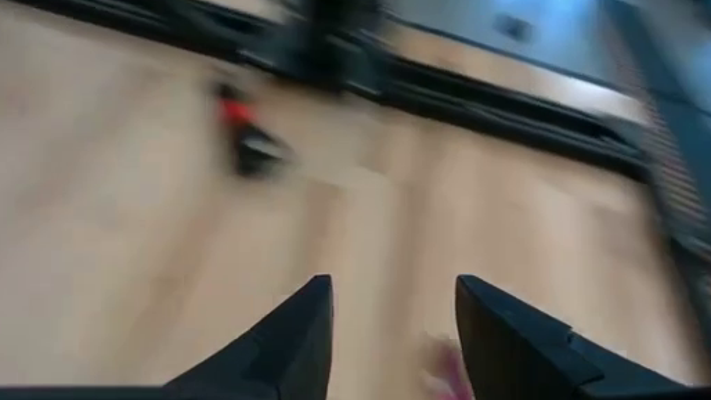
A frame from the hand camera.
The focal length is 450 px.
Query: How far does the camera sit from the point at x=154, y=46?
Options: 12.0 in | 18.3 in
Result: 18.3 in
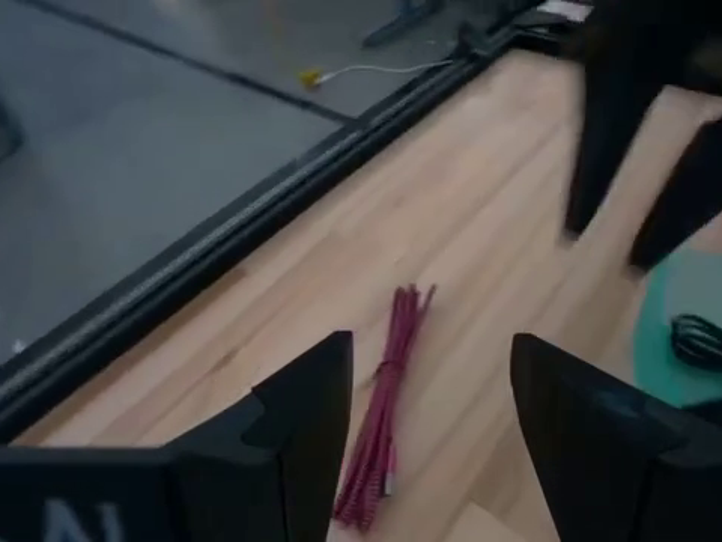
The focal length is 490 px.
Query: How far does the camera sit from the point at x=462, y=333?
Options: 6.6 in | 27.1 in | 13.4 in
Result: 13.4 in
